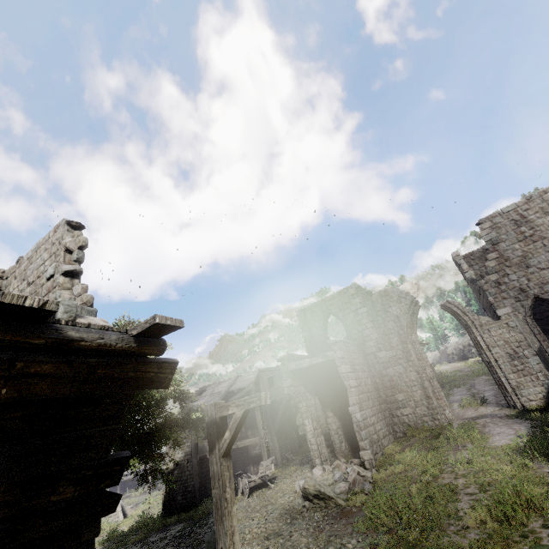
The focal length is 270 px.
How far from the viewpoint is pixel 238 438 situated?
79.7ft

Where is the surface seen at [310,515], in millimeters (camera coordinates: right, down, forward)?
(1437, 9711, 11078)

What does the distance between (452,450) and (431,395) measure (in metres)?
5.20

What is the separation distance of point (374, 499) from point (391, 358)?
10.3 meters

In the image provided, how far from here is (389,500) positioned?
10.2 meters

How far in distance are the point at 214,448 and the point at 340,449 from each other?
52.3 feet

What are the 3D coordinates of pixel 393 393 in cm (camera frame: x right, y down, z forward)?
(794, 794, 1834)

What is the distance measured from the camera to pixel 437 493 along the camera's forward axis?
30.3 feet

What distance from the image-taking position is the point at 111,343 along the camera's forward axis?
11.7ft

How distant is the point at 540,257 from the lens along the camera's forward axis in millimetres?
16141

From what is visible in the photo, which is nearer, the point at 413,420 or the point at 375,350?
the point at 413,420

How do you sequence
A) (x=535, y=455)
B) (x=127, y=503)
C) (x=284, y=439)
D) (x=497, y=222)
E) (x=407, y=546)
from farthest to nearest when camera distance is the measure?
(x=127, y=503) > (x=284, y=439) > (x=497, y=222) > (x=535, y=455) > (x=407, y=546)

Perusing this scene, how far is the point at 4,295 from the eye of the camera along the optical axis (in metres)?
2.58

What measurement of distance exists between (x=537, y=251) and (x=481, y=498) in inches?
579

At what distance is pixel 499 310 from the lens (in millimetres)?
16578

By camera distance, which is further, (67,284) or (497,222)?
(497,222)

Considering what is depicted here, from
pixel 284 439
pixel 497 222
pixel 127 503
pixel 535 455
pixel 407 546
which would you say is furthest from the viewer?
pixel 127 503

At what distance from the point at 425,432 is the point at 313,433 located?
654cm

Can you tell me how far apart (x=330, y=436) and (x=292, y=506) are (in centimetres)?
629

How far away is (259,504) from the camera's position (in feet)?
46.4

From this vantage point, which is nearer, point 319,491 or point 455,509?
point 455,509

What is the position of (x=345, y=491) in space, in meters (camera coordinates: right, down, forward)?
(3.01, 9.25, 11.67)

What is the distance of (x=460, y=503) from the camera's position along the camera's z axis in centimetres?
841
